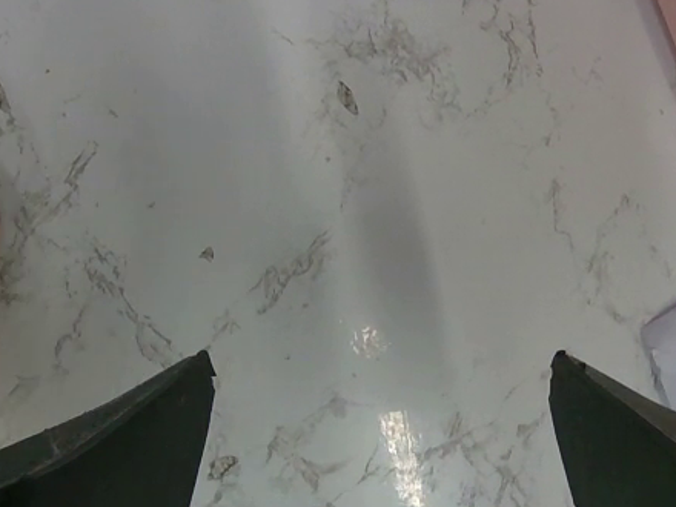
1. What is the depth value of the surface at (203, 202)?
Around 23.4 cm.
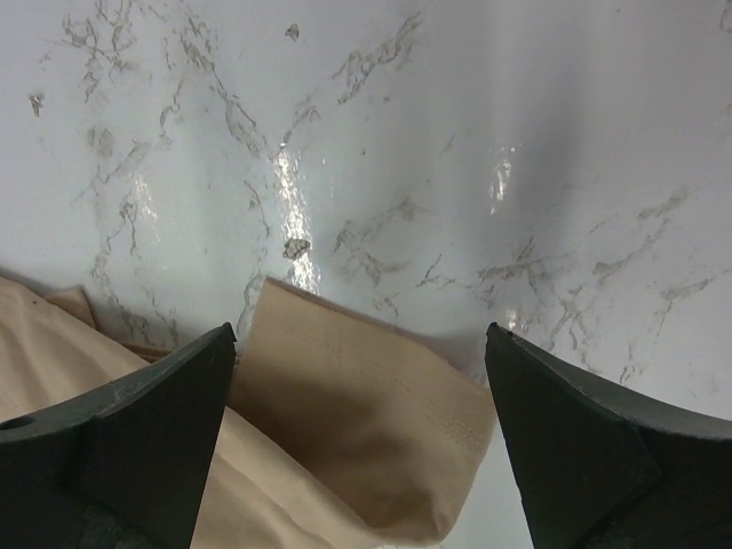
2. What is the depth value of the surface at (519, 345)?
Around 12.1 cm.
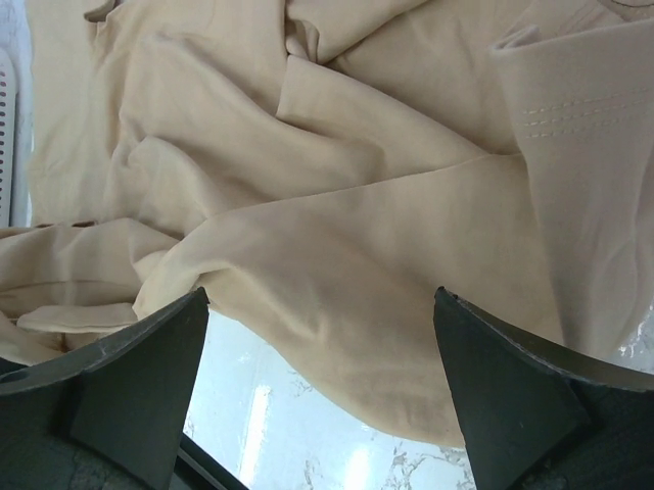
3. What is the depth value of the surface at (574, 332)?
Around 14.1 cm.
